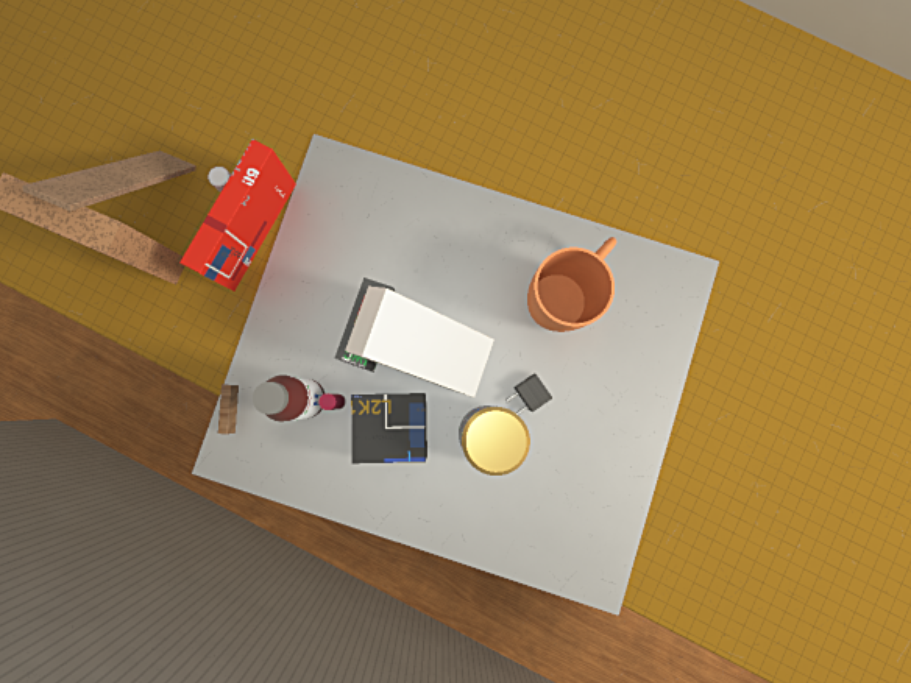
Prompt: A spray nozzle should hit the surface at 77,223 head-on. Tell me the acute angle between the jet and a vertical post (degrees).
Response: 0 degrees

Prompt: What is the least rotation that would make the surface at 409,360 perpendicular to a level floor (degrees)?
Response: 50 degrees

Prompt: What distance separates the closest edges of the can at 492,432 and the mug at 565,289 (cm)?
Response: 10.3 cm

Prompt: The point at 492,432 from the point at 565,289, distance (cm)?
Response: 22.3 cm

